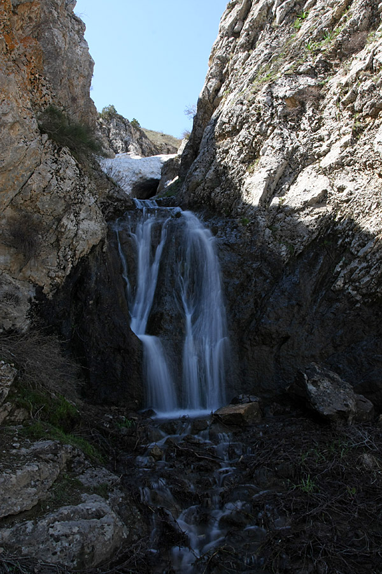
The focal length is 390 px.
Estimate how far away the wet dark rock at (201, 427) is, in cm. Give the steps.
Edges: (190, 424), (209, 424)
Physical size ≈ 32.7 cm
Size in the image = 209 - 190 = 19 px
Depth = focal length * physical size / size in the image = 390 * 32.7 / 19 = 671.2 cm
